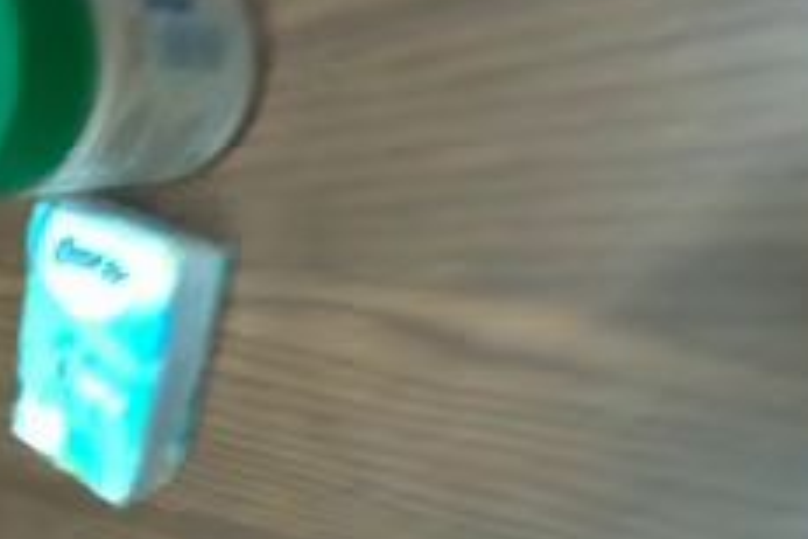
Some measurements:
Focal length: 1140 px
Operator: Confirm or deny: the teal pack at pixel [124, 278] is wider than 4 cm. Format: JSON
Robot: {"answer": true}
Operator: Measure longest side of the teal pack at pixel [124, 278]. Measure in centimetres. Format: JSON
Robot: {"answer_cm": 7.7}
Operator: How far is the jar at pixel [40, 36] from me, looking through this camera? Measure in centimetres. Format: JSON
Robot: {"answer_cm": 22.9}
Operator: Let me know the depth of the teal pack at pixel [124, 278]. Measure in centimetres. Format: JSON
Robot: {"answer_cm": 29.6}
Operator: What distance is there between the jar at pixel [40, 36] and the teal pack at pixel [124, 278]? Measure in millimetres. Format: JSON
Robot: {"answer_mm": 81}
